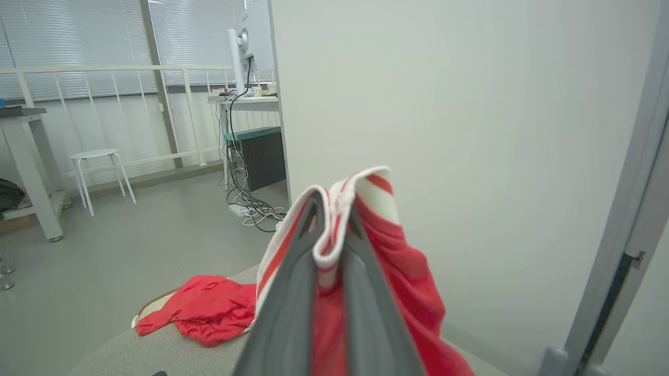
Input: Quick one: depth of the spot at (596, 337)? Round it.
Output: 47 cm.
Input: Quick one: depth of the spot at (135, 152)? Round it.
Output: 236 cm.
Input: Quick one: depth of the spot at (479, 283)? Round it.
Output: 61 cm.
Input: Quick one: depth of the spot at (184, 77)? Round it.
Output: 238 cm.
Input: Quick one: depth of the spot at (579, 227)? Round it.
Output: 46 cm.
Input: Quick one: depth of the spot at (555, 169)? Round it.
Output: 46 cm.
